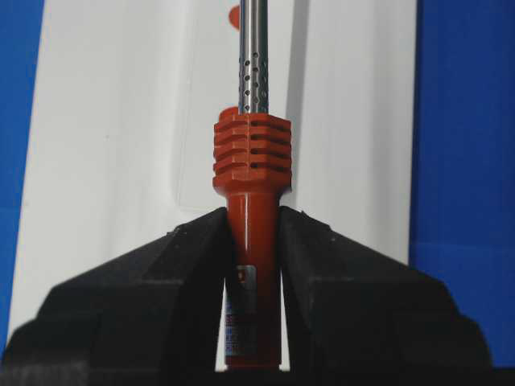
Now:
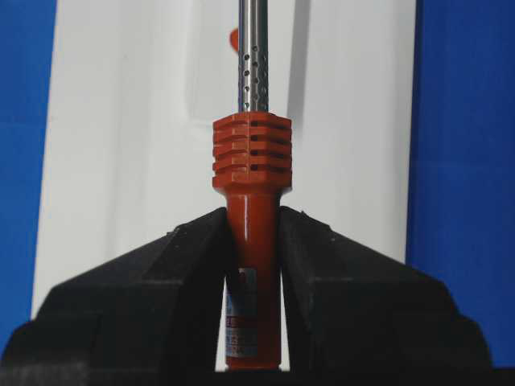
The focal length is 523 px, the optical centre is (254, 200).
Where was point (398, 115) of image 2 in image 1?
[397, 194]
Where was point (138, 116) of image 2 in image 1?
[121, 197]
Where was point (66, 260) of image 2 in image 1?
hidden
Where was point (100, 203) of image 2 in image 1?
hidden
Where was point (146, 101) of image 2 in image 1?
[129, 182]
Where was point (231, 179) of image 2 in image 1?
moved
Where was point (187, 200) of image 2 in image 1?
hidden
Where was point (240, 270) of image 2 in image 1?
moved
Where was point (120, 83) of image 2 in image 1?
[102, 162]
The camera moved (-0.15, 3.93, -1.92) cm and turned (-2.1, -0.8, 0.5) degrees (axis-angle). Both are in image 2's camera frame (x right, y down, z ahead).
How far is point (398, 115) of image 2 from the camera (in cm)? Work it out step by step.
In image 1: (397, 194)
Lens distortion: small
Corrected for the turn = (397, 194) rotated by (2.1, 0.8, -0.5) degrees = (405, 173)
Disparity in y = 173 − 115 = 58 px
Pixels from centre = 173 − 200 = -27 px
Depth = (focal length × move down − pixels from centre × move ahead) ÷ disparity = (523 × 3.93 − (-27) × (-1.92)) ÷ 58 = (2055.39 − 51.84) ÷ 58 = 2003.55 ÷ 58 = 34.5 cm
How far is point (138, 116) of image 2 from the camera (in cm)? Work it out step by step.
In image 1: (121, 197)
Lens distortion: small
Corrected for the turn = (121, 197) rotated by (2.1, 0.8, -0.5) degrees = (129, 179)
Disparity in y = 179 − 116 = 63 px
Pixels from centre = 179 − 200 = -21 px
Depth = (focal length × move down − pixels from centre × move ahead) ÷ disparity = (523 × 3.93 − (-21) × (-1.92)) ÷ 63 = (2055.39 − 40.32) ÷ 63 = 2015.07 ÷ 63 = 32.0 cm
